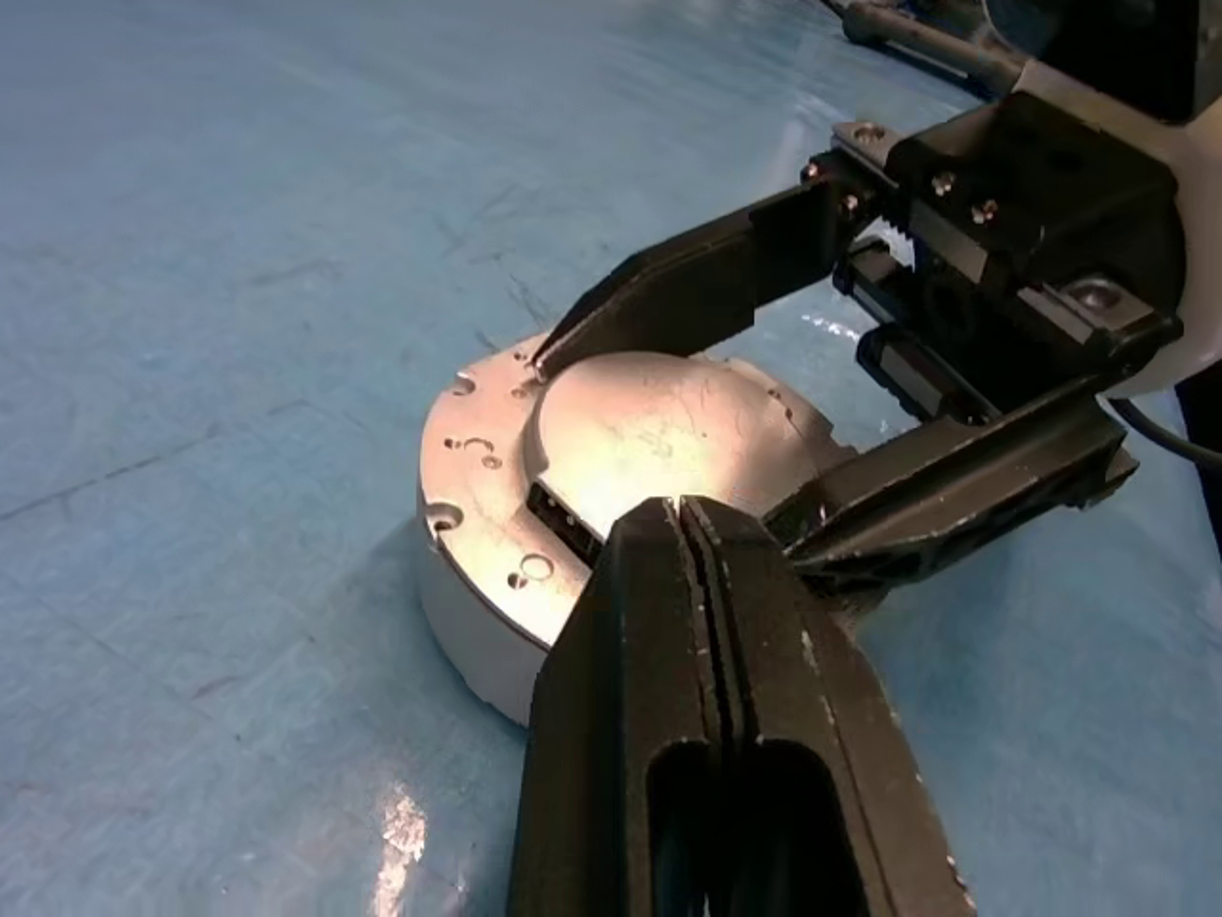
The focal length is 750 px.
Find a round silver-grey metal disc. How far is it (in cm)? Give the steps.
Location: (625, 428)
Endpoints: (422, 604), (720, 361)
Size in the image = √((720 − 422)² + (604 − 361)²) = 385 px
Physical size ≈ 7.3 cm
Distance from the camera = focal length × physical size / size in the image = 750 × 7.3 / 385 = 14.2 cm
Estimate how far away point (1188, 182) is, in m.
0.119
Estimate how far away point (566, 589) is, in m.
0.117
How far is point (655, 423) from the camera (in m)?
0.135
